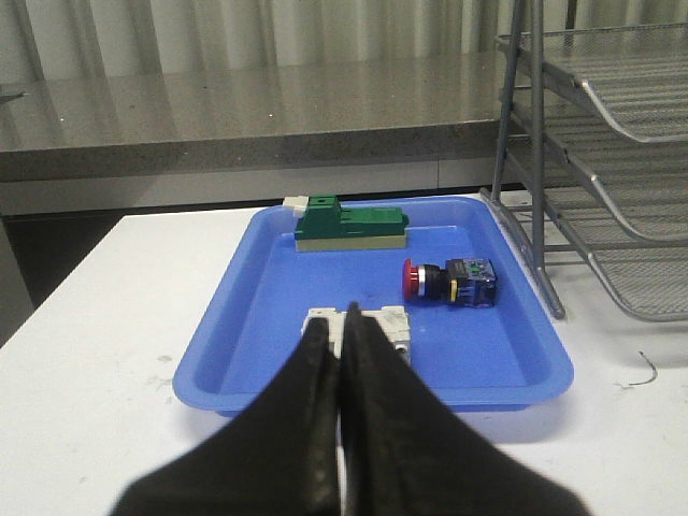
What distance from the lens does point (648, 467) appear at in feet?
0.981

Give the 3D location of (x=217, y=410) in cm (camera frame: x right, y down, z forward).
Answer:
(-7.9, 11.0, 33.0)

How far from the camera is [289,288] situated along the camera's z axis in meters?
0.500

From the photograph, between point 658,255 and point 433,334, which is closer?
point 433,334

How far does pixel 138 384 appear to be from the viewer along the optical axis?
39.3 centimetres

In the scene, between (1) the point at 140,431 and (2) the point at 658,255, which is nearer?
(1) the point at 140,431

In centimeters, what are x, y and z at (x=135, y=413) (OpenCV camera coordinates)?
(-14.4, 12.4, 36.7)

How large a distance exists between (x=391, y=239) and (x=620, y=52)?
0.361 m

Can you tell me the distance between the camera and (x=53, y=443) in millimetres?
346

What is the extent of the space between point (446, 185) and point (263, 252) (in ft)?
0.891

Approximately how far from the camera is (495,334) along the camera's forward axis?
41.1 centimetres

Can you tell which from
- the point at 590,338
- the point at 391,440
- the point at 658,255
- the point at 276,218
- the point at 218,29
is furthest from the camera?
the point at 218,29

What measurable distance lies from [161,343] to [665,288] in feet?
1.391

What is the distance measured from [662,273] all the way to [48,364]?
0.521m

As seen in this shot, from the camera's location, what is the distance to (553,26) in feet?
4.018

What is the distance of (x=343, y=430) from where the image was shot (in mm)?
106

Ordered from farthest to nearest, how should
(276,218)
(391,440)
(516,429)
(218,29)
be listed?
(218,29)
(276,218)
(516,429)
(391,440)

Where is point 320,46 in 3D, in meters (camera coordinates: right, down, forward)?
(-0.056, -0.435, 1.229)

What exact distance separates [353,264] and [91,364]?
0.247 metres

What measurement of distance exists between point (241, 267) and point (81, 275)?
7.58 inches

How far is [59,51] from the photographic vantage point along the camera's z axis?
1.232 m

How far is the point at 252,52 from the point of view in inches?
48.26

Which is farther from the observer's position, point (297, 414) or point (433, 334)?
point (433, 334)
